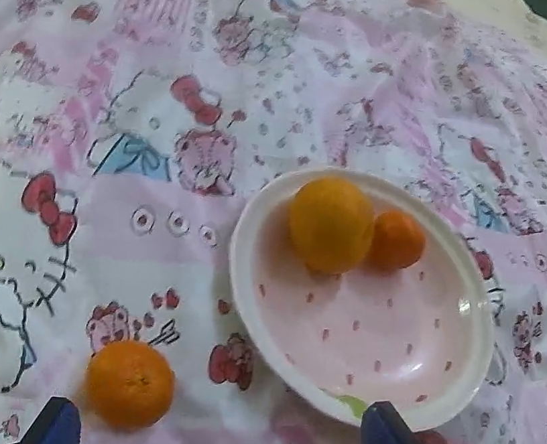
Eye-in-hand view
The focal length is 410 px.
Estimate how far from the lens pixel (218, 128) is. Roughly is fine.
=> 0.32 meters, roughly.
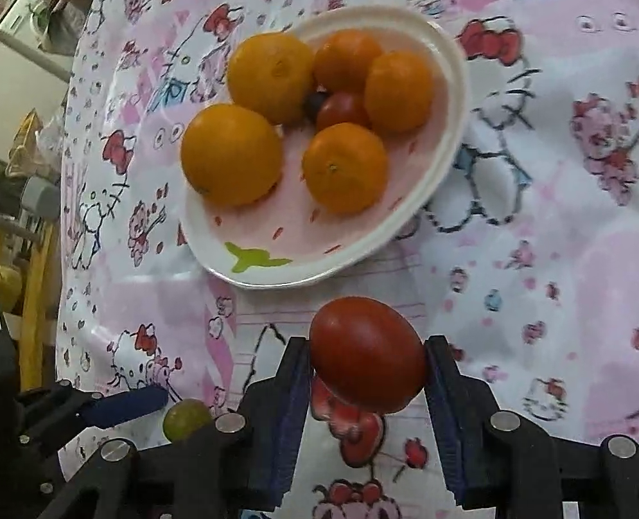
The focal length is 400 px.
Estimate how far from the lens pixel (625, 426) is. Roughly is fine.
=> 0.11 meters, roughly.
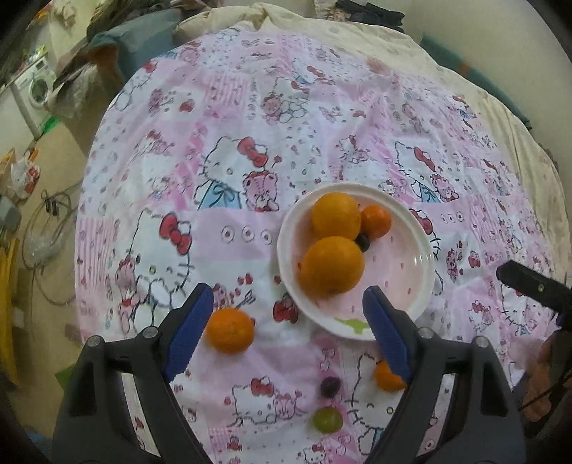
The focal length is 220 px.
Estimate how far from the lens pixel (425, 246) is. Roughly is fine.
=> 0.25 meters, roughly.
